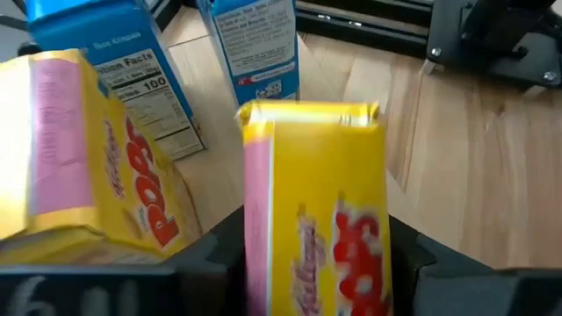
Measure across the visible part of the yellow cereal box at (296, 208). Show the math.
Actual span ≈ 3.3 cm
Edges: (245, 211), (386, 204)
Span in pixels = √((386 − 245)² + (211 − 204)²) = 141 px
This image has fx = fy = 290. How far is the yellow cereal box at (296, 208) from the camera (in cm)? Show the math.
Distance = focal length × actual span / span in pixels = 290 × 3.3 / 141 = 6.8 cm
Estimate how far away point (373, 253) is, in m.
0.063
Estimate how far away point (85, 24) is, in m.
0.116
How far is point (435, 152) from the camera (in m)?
0.252
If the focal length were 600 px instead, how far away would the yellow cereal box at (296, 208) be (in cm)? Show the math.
Distance = focal length × actual span / span in pixels = 600 × 3.3 / 141 = 14.0 cm
